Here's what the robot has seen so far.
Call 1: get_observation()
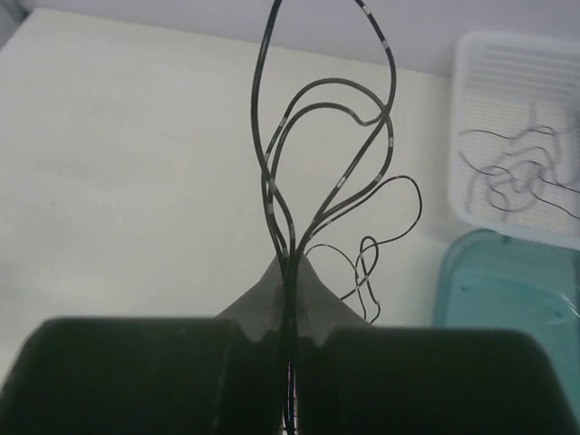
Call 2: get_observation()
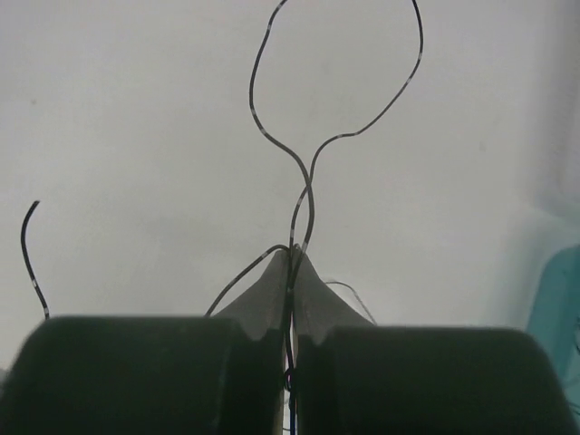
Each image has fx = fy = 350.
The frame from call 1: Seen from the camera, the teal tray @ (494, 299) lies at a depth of 52.2 cm.
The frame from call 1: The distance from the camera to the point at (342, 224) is 57.9 cm.
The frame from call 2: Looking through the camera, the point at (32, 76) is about 41.3 cm away.
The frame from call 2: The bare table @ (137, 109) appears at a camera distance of 42.2 cm.
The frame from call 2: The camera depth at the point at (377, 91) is 47.0 cm.
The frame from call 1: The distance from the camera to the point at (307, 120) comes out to 66.7 cm.
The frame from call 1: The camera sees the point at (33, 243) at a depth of 54.8 cm.
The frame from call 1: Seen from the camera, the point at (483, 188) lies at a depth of 56.3 cm.
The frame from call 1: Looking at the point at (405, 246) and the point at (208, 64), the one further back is the point at (208, 64).
